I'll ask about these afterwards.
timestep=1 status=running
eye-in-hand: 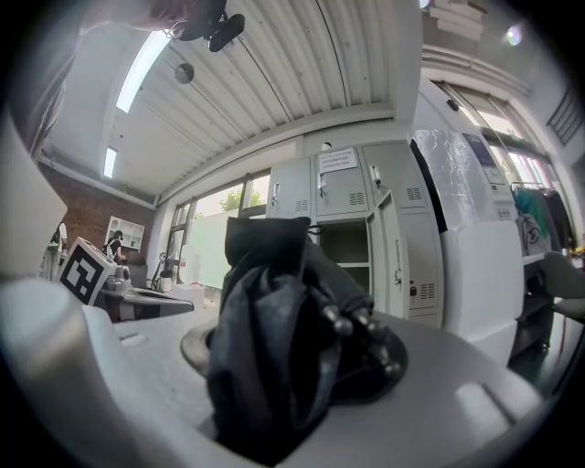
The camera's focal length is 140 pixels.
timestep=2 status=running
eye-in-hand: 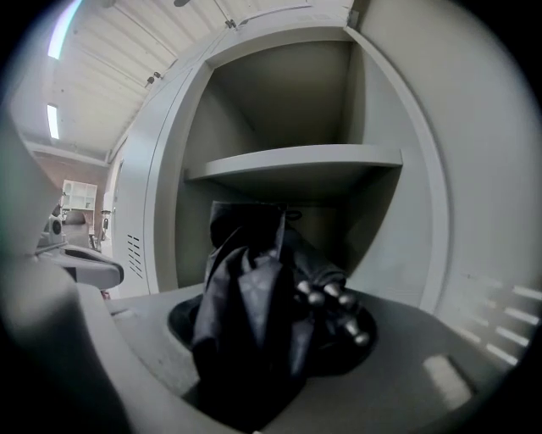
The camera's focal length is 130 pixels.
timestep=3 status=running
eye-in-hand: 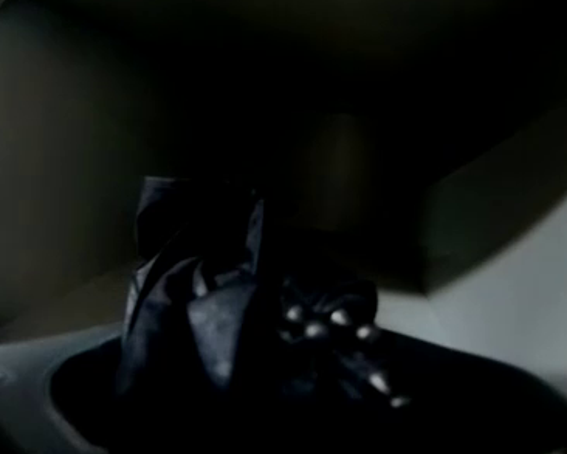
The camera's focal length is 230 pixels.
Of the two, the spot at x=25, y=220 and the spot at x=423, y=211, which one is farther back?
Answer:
The spot at x=423, y=211
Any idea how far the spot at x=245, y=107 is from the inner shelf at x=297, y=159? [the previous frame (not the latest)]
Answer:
~28.3 centimeters
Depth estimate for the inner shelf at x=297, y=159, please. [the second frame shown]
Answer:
~12.2 centimeters
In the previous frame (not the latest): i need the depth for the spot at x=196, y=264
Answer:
~17.7 centimeters
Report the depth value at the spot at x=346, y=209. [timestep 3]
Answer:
~35.2 centimeters
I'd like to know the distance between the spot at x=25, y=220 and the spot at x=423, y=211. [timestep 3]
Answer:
~35.3 centimeters
